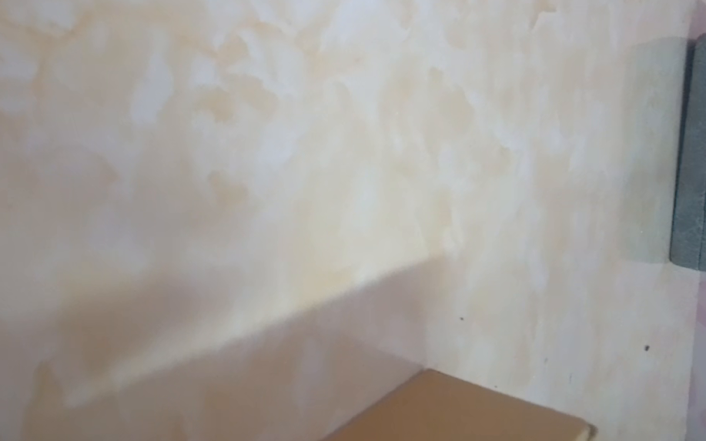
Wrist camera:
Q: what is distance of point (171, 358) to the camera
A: 11.0 centimetres or so.
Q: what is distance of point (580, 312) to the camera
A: 31.8 centimetres or so.
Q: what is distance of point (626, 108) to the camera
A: 34.4 centimetres or so.
